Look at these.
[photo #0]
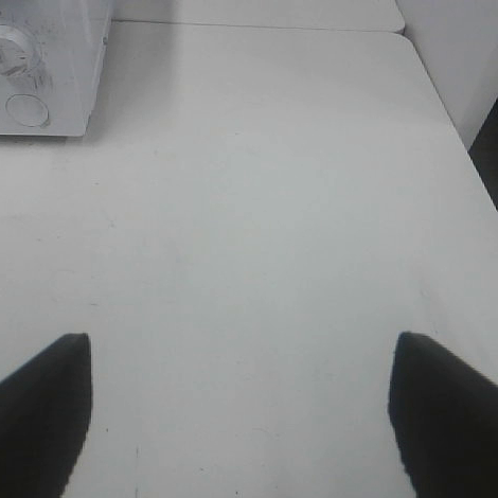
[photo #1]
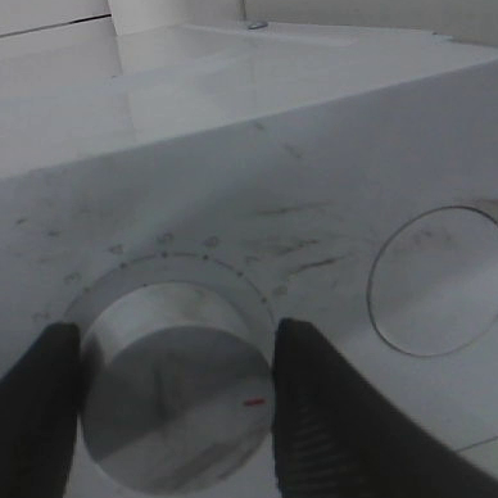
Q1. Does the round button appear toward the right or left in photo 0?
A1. Left.

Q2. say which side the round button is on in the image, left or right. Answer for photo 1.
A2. Right.

